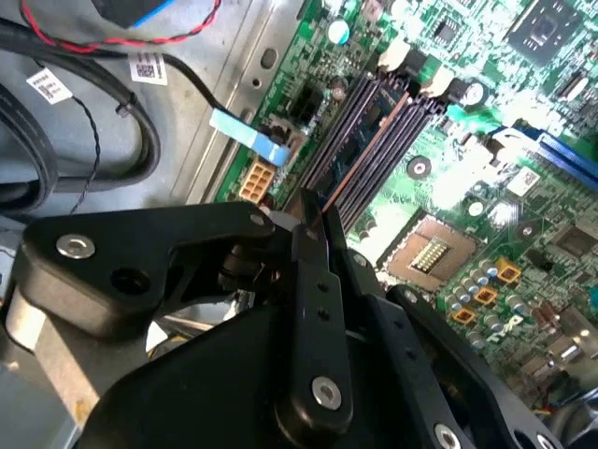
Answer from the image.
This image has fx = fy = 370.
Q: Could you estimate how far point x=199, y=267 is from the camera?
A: 9.6 centimetres
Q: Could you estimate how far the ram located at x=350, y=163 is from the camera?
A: 17.1 centimetres
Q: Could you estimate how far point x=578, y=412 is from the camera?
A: 19.5 centimetres
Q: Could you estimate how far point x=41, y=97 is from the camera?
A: 16.9 centimetres
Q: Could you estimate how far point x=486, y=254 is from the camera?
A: 20.7 centimetres
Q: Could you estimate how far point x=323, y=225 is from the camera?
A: 13.5 centimetres
